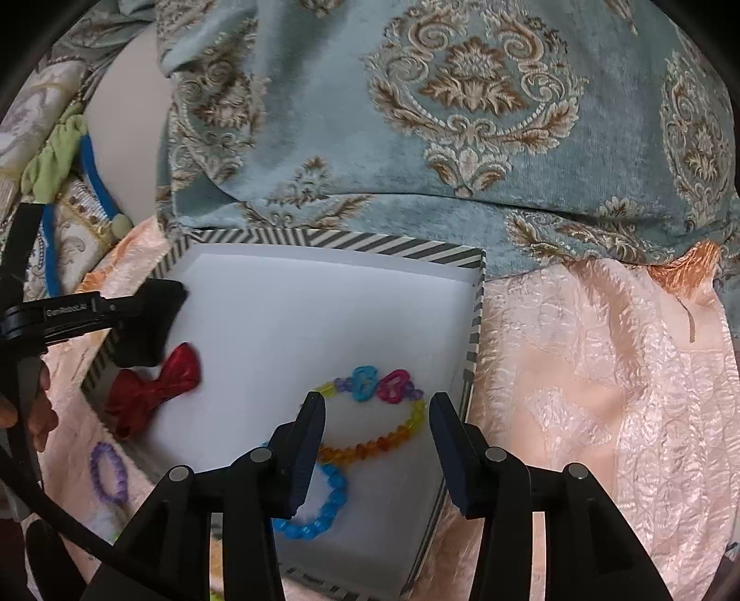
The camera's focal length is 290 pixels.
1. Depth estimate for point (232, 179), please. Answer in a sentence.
Looking through the camera, point (232, 179) is about 319 millimetres away.
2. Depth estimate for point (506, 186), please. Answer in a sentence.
Looking through the camera, point (506, 186) is about 227 millimetres away.
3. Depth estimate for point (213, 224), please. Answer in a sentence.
Looking through the camera, point (213, 224) is about 329 millimetres away.
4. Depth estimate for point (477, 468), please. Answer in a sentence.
Looking through the camera, point (477, 468) is about 68 millimetres away.
